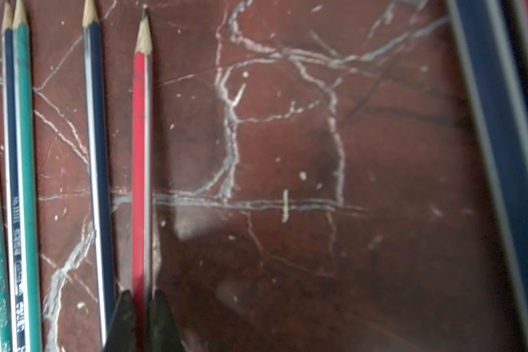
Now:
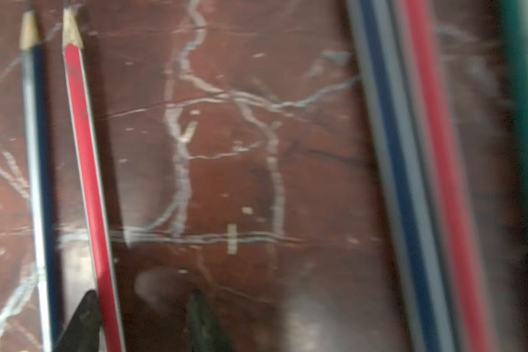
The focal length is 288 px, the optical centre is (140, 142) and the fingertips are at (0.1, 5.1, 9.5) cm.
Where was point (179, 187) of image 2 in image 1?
[228, 152]
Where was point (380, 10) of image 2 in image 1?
out of view
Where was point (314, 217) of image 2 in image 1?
[384, 184]
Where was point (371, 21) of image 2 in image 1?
out of view
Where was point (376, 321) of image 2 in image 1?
[468, 308]
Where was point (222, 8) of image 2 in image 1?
out of view
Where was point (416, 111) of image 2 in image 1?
[525, 51]
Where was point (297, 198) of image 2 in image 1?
[363, 163]
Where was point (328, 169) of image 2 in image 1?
[402, 129]
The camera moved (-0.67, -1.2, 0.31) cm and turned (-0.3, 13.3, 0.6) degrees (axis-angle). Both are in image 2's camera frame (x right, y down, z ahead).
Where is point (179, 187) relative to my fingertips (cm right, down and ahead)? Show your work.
In image 1: (228, 152)
Lens distortion: small
With the camera's turn undone = (228, 152) rotated by (0.3, -13.3, -0.6) degrees = (159, 150)
Parallax in y = 150 - 187 = -37 px
Pixels from centre = 150 - 142 = 8 px
Depth = (focal length * move down - pixels from centre * move ahead) / parallax = (288 * (-1.2) - 8 * 0.31) / (-37) = (-345.6 - 2.48) / (-37) = -348.08 / (-37) = 9.4 cm
Right of the camera = (x - centre x) * depth / focal length = (179 - 140) * 9.4 / 288 = 1.3 cm
Down from the camera = (y - centre y) * depth / focal length = (187 - 142) * 9.4 / 288 = 1.5 cm
From the fingertips = (right, down, depth) - fingertips = (1.3, 1.5, 9.4) - (0.1, 5.1, 9.5) = (1.2, -3.6, -0.1) cm
If I closed now, would that point be between the fingertips? no
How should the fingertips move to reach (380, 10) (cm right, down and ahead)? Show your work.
In image 1: out of view, so can't triangulate
Estimated depth ≈ 7.8 cm
Right of the camera ≈ 6.6 cm
Down from the camera ≈ -3.4 cm
From the fingertips = (right, down, depth) - fingertips = (6.6, -3.4, 7.8) - (0.1, 5.1, 9.5) = (6.5, -8.5, -1.7) cm
If I closed now, would that point be between the fingertips? no
